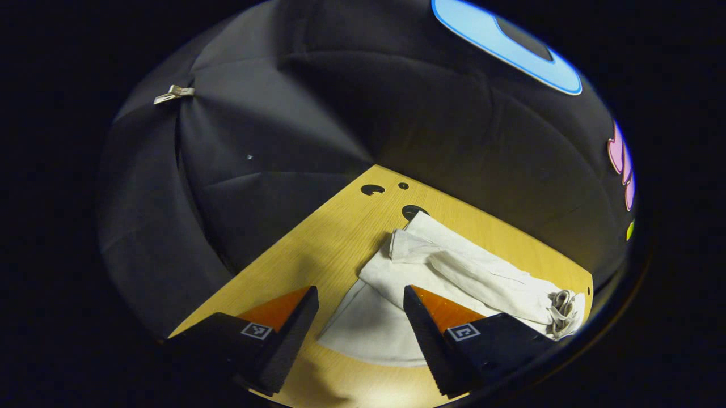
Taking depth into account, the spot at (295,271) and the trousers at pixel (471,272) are 20.3 cm apart.
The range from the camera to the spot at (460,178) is 34.7 cm.
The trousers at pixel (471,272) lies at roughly 17.6 cm from the camera.
